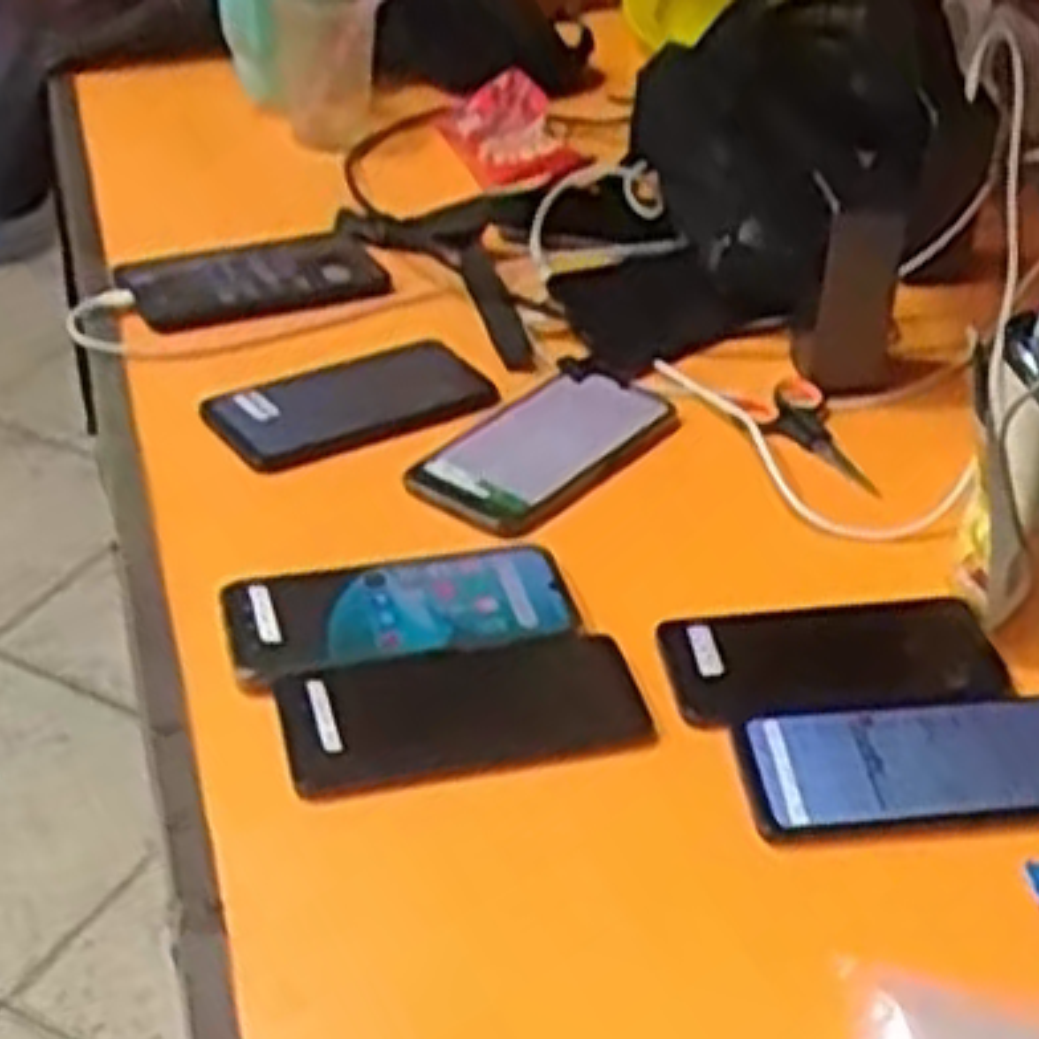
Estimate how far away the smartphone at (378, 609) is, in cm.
81.1
